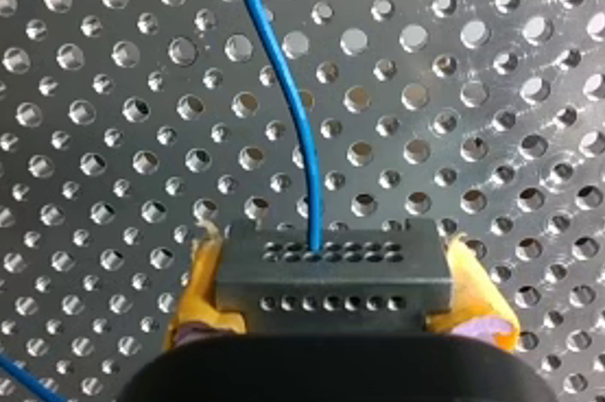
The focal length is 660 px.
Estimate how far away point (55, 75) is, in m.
0.23
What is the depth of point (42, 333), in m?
0.28
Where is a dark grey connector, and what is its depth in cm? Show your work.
Position in the image: (333, 265)
Edges: (214, 278), (448, 275)
Size in pixels = sqrt((448 - 214)^2 + (278 - 275)^2) = 234 px
Physical size: about 4.1 cm
Distance = focal length * physical size / size in pixels = 660 * 4.1 / 234 = 11.6 cm
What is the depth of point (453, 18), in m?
0.22
